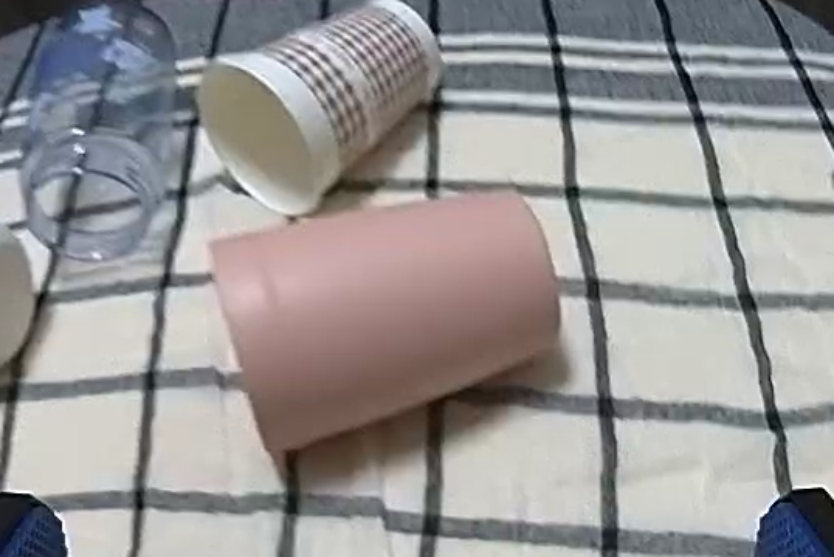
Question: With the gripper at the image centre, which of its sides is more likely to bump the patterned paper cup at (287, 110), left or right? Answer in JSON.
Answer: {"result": "left"}

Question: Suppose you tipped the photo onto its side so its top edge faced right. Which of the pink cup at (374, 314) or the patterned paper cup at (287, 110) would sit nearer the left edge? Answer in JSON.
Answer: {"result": "the pink cup"}

